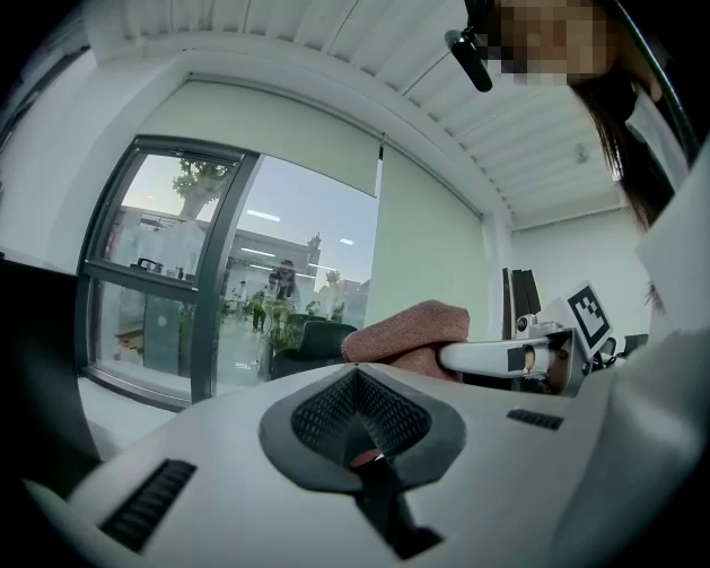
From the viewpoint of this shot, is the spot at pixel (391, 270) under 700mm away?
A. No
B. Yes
A.
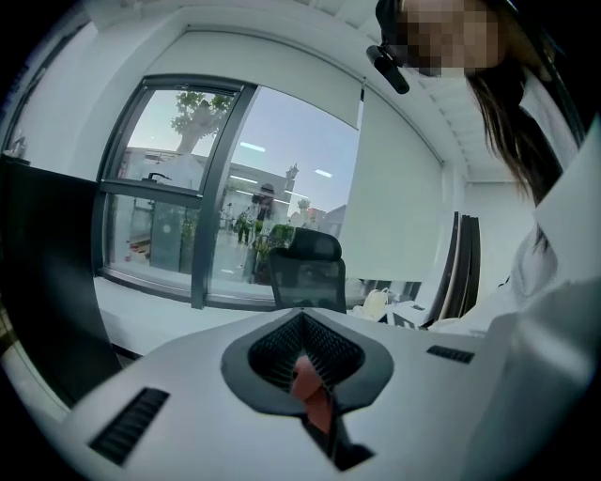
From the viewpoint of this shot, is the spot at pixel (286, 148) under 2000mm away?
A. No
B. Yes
B.
